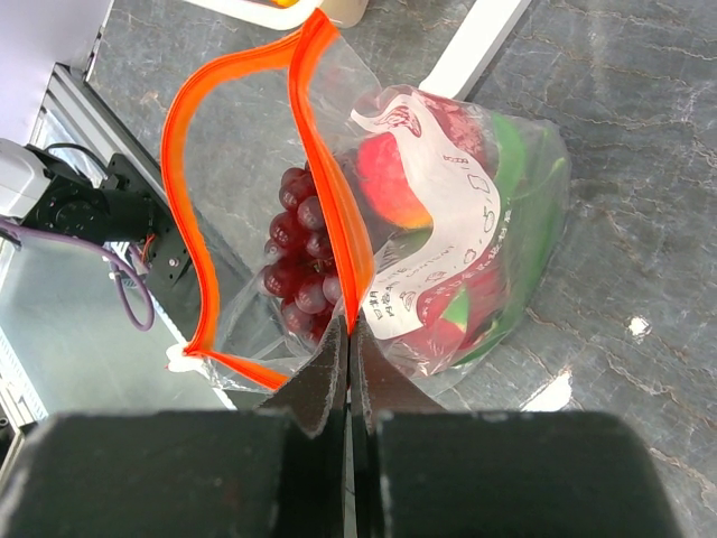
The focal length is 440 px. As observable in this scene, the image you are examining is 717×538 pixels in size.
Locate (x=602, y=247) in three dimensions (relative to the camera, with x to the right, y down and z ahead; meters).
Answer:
(0.174, -0.016, 0.308)

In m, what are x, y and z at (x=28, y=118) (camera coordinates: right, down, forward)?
(-0.516, -0.239, 0.682)

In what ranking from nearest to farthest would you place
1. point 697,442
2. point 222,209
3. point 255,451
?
point 255,451, point 697,442, point 222,209

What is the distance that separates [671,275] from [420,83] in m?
0.24

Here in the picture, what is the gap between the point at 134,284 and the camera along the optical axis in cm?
58.4

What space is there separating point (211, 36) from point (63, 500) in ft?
1.82

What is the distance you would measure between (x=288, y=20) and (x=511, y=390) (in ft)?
1.05

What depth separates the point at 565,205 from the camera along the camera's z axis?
0.31 metres

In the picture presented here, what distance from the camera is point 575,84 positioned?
311mm

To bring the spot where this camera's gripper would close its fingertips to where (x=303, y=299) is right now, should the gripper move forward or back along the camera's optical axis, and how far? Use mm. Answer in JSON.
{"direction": "forward", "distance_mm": 100}

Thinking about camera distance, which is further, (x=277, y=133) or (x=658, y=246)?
(x=277, y=133)

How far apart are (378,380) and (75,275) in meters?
0.71

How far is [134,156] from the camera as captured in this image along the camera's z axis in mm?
563

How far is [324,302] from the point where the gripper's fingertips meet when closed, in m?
0.10

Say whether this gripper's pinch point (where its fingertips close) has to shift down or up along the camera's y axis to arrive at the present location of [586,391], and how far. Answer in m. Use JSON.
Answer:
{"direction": "down", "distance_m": 0.068}

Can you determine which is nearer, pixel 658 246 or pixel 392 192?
pixel 392 192

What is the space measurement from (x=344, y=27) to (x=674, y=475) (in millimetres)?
441

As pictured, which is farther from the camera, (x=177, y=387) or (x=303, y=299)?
(x=177, y=387)

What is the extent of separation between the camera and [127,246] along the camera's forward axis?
23.14 inches

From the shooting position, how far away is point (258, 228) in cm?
46.8

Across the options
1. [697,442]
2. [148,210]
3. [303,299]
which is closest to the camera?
[303,299]

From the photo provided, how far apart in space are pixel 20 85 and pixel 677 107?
81.4 cm

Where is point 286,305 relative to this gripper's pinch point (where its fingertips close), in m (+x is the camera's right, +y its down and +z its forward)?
(-0.040, 0.000, 0.111)

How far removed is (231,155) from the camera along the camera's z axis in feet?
1.58

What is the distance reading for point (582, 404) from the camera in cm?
32.0

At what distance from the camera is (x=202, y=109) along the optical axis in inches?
19.74

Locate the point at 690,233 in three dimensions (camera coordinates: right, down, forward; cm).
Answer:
(21.8, -2.4, 28.2)
